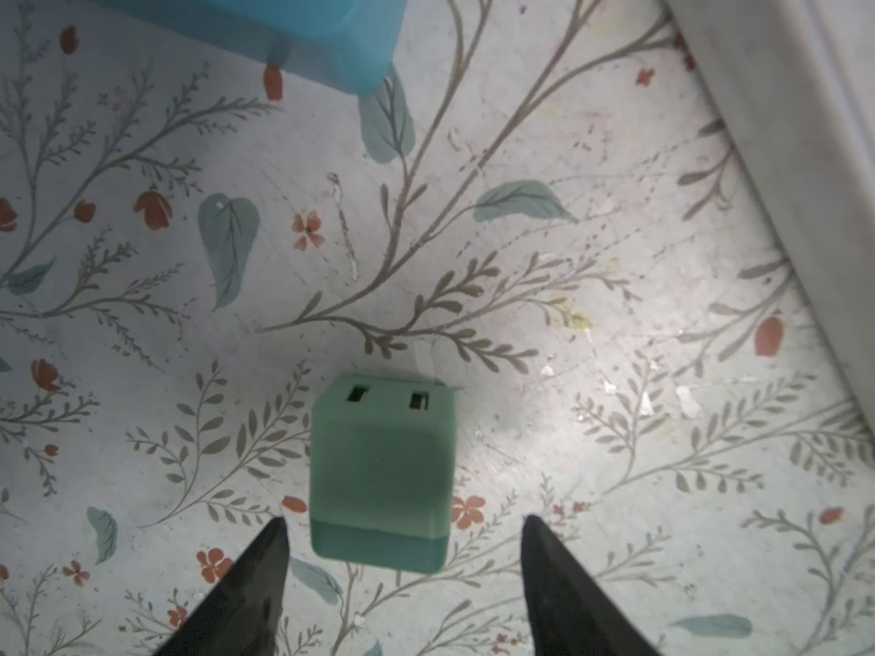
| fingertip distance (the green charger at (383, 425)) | 1.1 in |
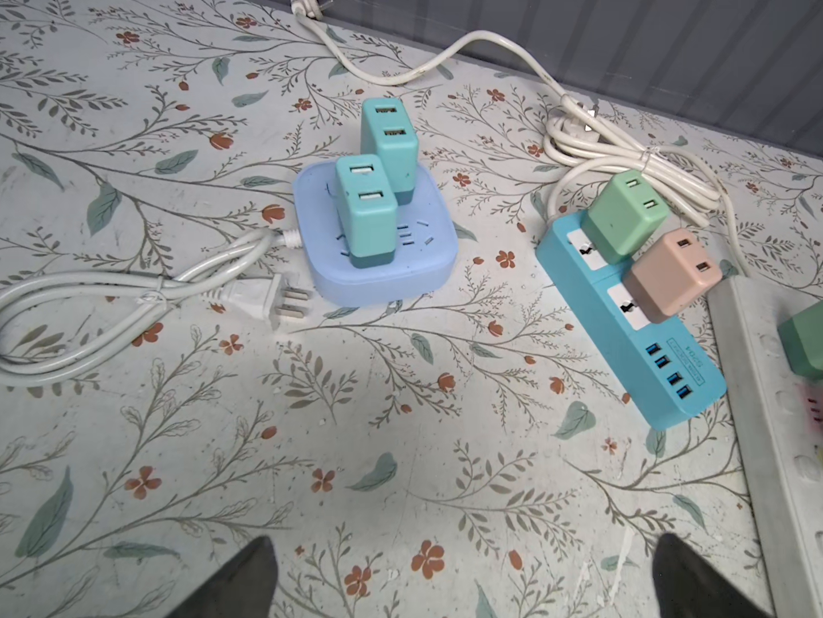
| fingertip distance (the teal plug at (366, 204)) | 6.4 in |
